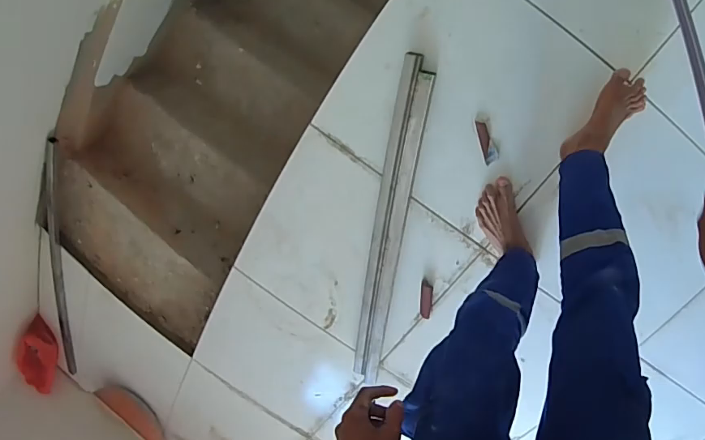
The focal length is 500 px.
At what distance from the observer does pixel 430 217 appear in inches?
45.26

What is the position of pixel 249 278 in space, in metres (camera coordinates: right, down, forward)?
(-0.302, 0.167, 1.428)

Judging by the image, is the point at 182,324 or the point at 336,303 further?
the point at 182,324

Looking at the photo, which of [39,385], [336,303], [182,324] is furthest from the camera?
[39,385]

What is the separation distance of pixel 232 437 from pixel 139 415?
1.887 ft

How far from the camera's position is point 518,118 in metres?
0.991

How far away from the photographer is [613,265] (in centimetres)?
65.9

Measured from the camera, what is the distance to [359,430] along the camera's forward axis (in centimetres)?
53.1

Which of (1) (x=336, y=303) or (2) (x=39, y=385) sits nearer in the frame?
(1) (x=336, y=303)

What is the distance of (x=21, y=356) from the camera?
201.3cm

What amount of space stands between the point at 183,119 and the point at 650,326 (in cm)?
163.5

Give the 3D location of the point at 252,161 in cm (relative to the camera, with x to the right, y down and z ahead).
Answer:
(-35.0, -19.9, 171.0)

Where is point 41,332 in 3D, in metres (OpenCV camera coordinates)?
(-1.585, 0.533, 2.088)

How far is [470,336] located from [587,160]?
43.8cm

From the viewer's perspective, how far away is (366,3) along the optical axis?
1.829m

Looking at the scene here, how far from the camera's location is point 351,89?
1087 millimetres

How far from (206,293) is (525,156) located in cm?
114.1

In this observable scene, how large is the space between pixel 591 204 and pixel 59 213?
1.784 meters

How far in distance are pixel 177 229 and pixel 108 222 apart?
0.962ft

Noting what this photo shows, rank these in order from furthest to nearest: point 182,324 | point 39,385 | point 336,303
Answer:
point 39,385 → point 182,324 → point 336,303

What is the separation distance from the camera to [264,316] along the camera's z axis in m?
1.482

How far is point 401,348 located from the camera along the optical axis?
4.507ft
